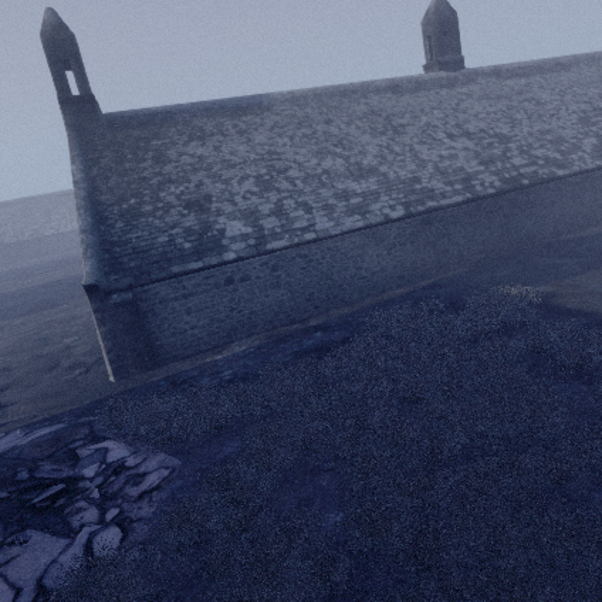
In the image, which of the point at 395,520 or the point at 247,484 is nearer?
the point at 395,520

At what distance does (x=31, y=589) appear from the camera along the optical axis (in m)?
7.16

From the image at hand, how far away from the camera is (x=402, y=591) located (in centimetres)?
569

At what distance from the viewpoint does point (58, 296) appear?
108 ft

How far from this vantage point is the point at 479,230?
19214mm

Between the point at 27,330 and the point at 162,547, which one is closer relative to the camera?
the point at 162,547

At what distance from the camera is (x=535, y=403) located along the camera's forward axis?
8435 millimetres

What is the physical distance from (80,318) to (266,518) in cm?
2075

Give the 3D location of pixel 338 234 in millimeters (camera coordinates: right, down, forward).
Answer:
(1425, -2509, 16815)

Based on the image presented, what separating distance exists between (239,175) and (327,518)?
13807 millimetres

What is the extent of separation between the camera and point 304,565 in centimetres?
631

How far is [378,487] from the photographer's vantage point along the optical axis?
728 centimetres

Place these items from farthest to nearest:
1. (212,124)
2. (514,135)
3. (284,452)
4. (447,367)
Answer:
(514,135), (212,124), (447,367), (284,452)

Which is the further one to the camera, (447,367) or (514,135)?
(514,135)

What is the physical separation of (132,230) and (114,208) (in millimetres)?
1310

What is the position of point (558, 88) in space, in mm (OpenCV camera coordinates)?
(14861, -12271, 24795)

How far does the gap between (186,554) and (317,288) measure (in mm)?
11065

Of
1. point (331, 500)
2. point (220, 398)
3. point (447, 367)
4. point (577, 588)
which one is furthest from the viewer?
point (220, 398)

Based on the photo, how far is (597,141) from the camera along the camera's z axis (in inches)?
862

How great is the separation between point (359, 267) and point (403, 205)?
3175mm

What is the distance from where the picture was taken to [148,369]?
1528cm

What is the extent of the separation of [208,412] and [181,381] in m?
3.74

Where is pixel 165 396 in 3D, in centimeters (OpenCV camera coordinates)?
(-353, 247, 1226)
